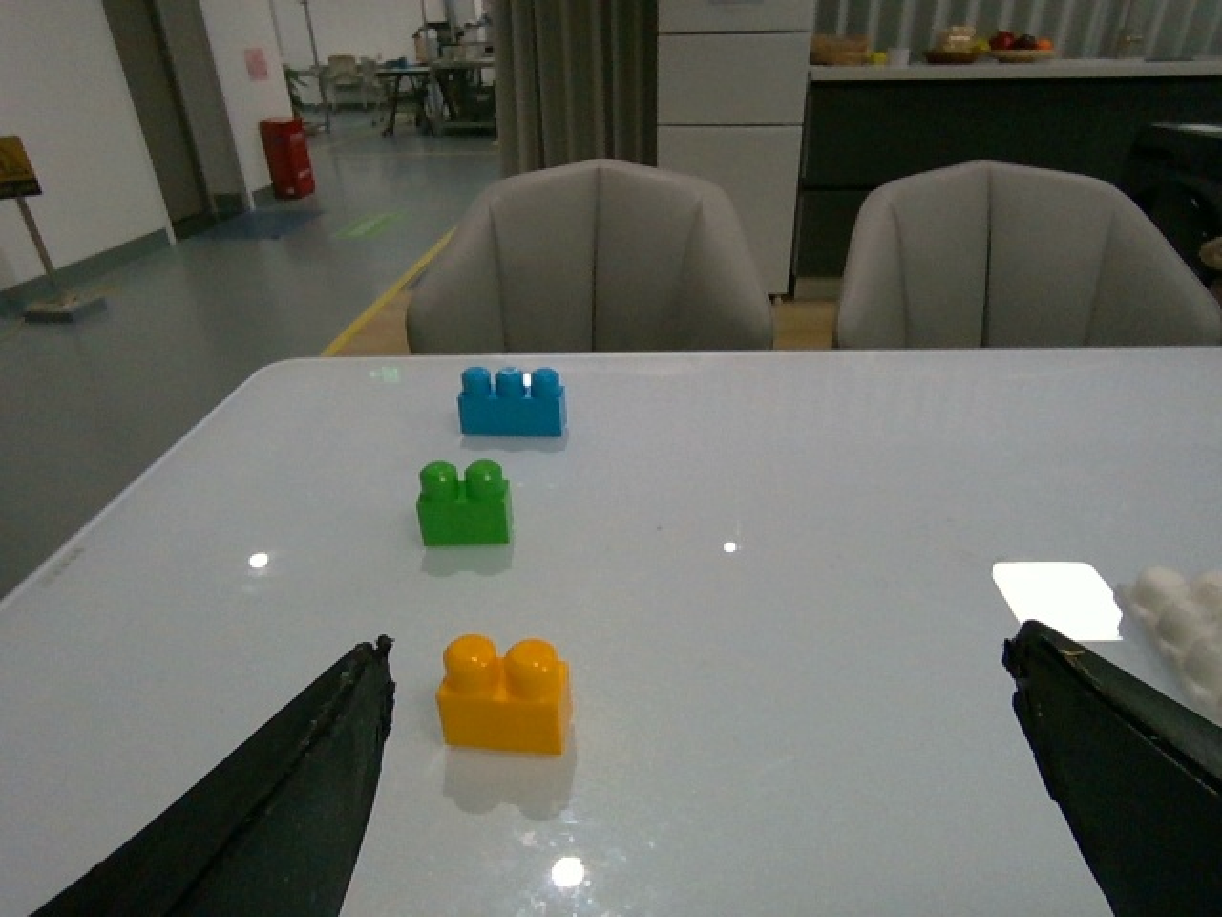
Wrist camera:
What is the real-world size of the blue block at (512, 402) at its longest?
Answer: 10 centimeters
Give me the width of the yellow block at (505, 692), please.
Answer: 7 centimeters
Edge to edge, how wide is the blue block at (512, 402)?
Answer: 6 centimeters
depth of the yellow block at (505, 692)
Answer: 38 centimeters
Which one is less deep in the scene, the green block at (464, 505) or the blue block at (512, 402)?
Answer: the green block
